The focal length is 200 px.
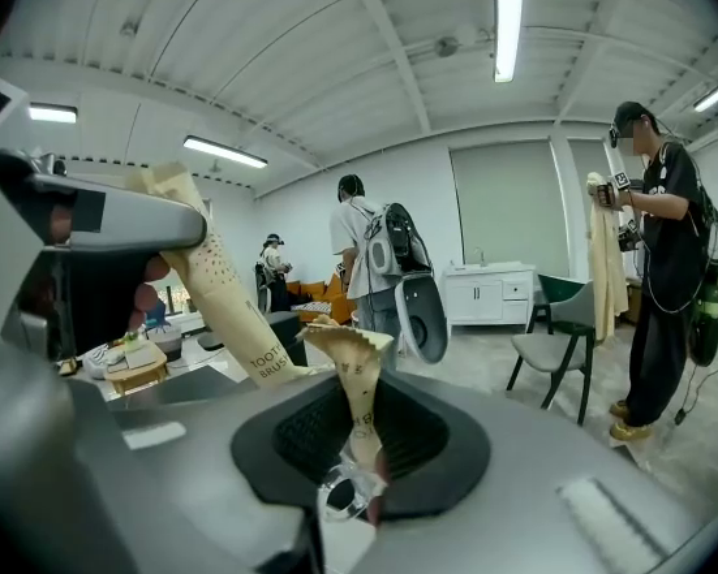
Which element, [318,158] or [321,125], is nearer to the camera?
[321,125]

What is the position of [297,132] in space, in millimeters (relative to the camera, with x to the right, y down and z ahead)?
(-842, -2060, 2138)

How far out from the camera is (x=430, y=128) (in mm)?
2016

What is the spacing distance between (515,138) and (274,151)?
136.38 inches

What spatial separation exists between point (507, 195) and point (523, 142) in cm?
83.8

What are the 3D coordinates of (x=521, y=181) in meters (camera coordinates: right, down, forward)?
(2.127, -1.352, 1.898)

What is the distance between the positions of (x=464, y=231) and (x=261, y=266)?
3007 mm

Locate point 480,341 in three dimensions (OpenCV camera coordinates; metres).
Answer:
(1.281, 0.599, 1.867)

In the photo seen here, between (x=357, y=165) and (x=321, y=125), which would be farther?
(x=357, y=165)

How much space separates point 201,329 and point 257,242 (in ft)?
6.86

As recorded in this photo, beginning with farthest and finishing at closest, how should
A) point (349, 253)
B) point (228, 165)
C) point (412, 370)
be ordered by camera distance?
point (228, 165) → point (412, 370) → point (349, 253)

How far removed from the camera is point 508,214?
2065 mm

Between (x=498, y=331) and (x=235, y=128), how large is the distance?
3827 mm

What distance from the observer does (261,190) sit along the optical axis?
3.64m

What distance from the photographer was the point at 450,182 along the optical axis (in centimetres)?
224.4

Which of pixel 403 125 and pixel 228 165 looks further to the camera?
pixel 228 165

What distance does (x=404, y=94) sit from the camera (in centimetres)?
157.1

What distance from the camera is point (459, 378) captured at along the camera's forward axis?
4.612 ft

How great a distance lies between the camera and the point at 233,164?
262.4cm

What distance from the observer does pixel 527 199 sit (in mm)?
1919

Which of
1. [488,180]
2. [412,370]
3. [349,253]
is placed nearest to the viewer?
[349,253]

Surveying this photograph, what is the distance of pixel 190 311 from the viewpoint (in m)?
2.76

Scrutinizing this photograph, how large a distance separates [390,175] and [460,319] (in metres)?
2.19
